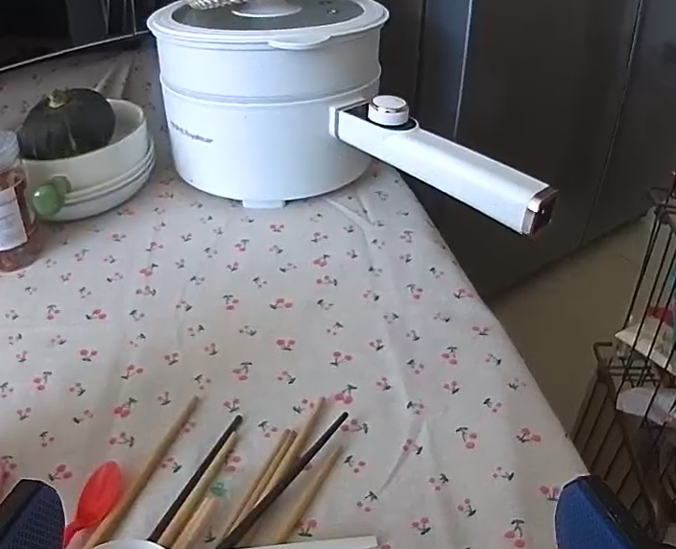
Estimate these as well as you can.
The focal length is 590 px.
**Of the two, the spot at pixel column 357, row 58 and the spot at pixel column 118, row 345, which one is farther back? Tell me briefly.**
It would be the spot at pixel column 357, row 58.

**Give me the depth of the spot at pixel column 329, row 0. I need it in millimetres. Tell me briefly.**
Its depth is about 574 mm.

**Compared with the spot at pixel column 456, row 445, is the spot at pixel column 283, row 258 closer to the camera?**
nope

**Estimate, in the real 3D scene, the distance from the spot at pixel column 456, row 445 to the spot at pixel column 329, row 0. I need it in millimetres. Tell me briefly.**
Straight line: 457 mm.

**I'd like to know which is nearer the camera: the spot at pixel column 343, row 512 or the spot at pixel column 161, row 197. Tell me briefly.**
The spot at pixel column 343, row 512, I think.

**How far is the spot at pixel column 118, row 345 from the spot at pixel column 283, row 258 in millimetres? Tell me briefly.**
They're about 164 mm apart.

